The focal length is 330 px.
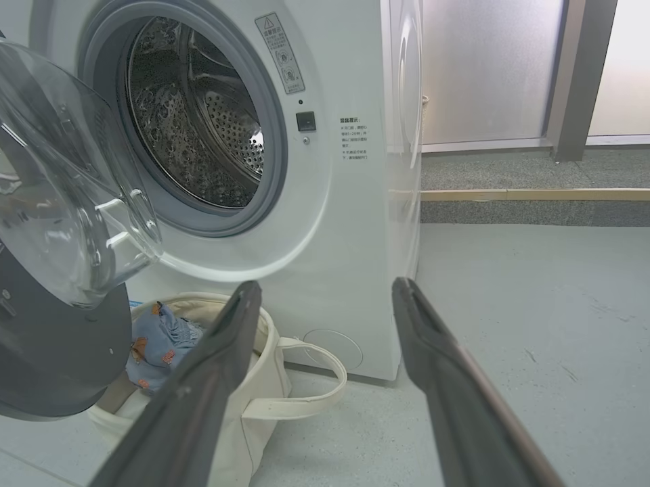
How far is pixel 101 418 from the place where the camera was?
39.7cm

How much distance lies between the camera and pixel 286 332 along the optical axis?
2.028ft

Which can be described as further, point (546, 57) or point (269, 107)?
point (546, 57)

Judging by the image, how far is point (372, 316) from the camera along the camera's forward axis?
1.729 feet

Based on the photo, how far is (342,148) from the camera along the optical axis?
39.2 cm

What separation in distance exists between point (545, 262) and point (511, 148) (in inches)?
21.58

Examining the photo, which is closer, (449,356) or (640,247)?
(449,356)

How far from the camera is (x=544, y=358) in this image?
63.7 centimetres

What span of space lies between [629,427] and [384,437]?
0.39 metres

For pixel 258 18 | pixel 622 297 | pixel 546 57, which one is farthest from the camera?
pixel 546 57

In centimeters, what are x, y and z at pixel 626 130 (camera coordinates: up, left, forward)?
(41.1, -109.0, 115.2)

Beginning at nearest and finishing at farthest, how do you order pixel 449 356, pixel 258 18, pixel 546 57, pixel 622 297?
pixel 449 356 → pixel 258 18 → pixel 622 297 → pixel 546 57

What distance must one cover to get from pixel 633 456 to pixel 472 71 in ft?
4.03

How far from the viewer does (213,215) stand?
561 mm

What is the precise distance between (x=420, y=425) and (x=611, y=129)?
1.29m

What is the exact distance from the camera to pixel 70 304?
30.5 centimetres

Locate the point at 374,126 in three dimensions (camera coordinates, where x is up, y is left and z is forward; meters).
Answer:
(0.130, -0.055, 0.369)

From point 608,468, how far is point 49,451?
94.7cm

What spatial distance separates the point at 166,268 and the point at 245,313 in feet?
1.98

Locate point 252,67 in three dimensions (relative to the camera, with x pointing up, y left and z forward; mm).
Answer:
(210, 87, 390)

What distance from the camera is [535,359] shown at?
637 mm

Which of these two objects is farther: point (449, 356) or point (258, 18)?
point (258, 18)

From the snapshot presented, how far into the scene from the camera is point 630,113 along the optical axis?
1.12 m
